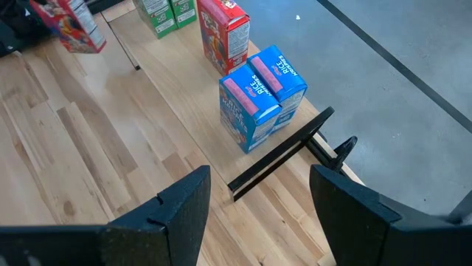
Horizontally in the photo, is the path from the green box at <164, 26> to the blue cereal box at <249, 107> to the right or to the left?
right
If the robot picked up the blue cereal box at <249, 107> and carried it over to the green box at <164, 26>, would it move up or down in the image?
up
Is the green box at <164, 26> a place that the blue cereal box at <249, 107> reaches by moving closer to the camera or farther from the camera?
farther
